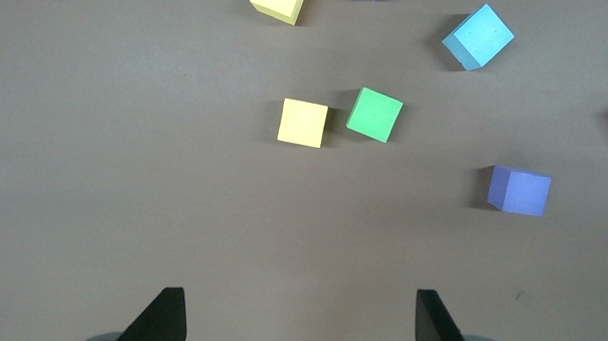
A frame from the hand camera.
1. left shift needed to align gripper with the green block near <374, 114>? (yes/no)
No.
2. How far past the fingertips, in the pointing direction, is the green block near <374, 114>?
About 39.9 cm.
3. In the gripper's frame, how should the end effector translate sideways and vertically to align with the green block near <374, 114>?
8.0 cm right, 9.9 cm up.
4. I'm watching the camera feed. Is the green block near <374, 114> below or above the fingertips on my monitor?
Above.
